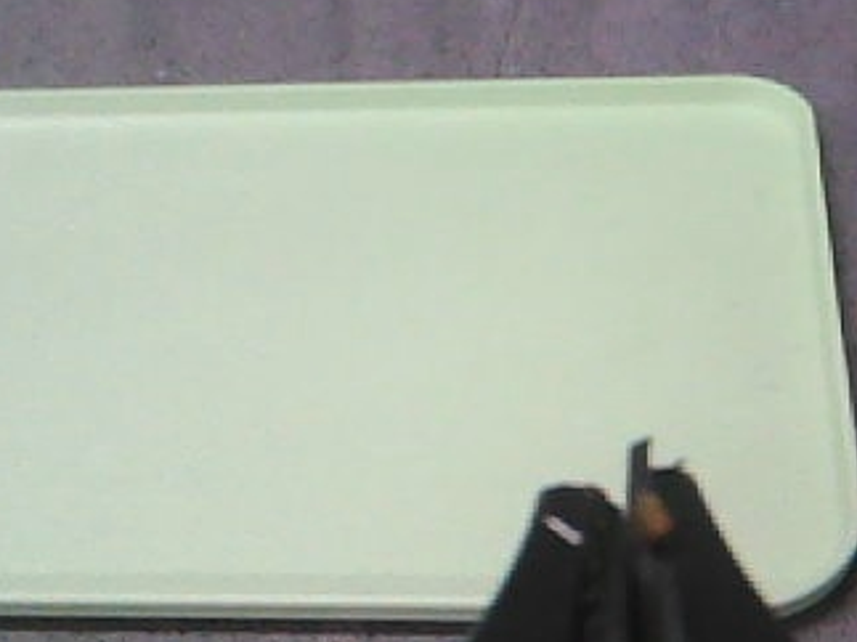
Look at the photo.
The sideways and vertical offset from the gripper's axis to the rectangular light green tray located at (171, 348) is 139 mm left and 111 mm down.
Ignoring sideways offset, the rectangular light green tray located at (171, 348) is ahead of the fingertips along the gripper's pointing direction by 273 mm.
